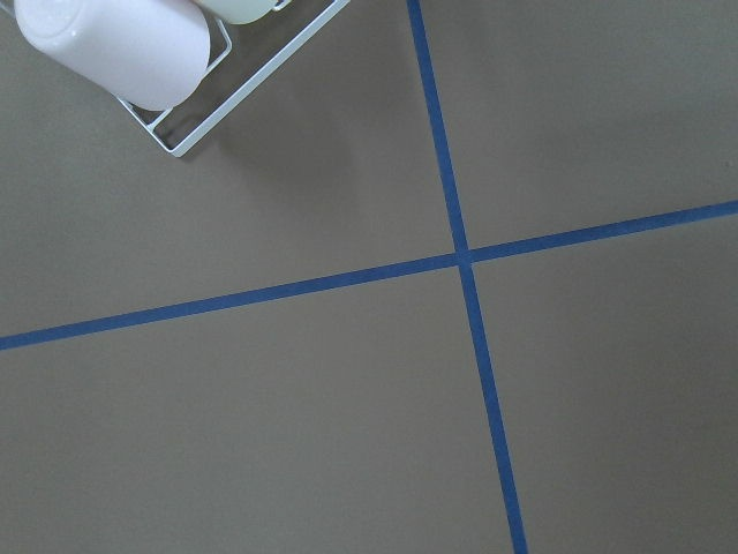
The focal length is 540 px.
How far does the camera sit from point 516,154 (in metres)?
0.401

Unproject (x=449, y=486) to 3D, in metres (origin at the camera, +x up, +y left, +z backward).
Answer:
(-0.150, -0.058, -0.390)

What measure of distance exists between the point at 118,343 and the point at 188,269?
0.078 metres

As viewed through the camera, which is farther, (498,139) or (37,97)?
(37,97)

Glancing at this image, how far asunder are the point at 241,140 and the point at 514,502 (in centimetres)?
33.8

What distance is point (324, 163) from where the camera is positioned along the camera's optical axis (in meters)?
0.410

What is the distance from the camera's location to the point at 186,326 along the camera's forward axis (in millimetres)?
410

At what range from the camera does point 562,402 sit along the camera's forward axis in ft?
1.275

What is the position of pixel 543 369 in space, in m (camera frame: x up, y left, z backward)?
(-0.065, -0.127, -0.391)

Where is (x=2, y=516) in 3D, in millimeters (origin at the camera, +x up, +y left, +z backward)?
(-182, 283, -410)

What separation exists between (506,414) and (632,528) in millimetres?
118

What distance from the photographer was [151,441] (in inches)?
16.00

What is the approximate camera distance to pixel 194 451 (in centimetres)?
40.4

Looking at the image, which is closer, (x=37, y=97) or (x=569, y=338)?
(x=569, y=338)

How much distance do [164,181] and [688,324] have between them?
1.332 feet

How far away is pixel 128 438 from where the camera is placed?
40.8 centimetres

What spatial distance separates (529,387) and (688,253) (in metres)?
0.151

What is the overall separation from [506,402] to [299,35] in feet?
1.038

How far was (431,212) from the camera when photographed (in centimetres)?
40.3

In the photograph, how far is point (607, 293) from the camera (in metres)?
0.391

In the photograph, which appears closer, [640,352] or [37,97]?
[640,352]
